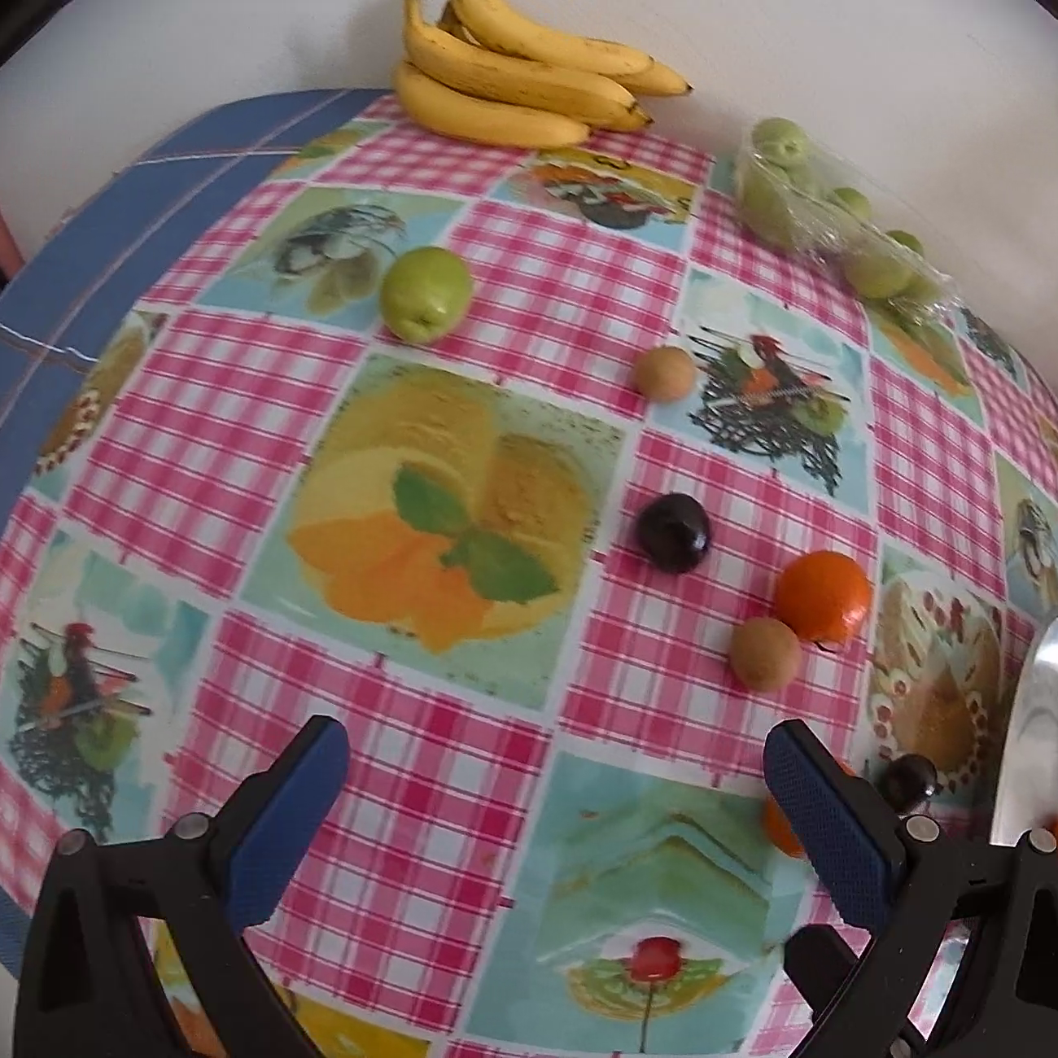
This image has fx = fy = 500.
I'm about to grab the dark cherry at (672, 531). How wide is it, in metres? About 0.024 metres.
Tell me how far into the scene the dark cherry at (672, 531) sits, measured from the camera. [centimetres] About 15.8 centimetres.
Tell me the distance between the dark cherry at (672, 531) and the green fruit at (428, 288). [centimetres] About 12.7 centimetres.
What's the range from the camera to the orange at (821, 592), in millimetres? About 151 millimetres.
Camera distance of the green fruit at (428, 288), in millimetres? About 163 millimetres.
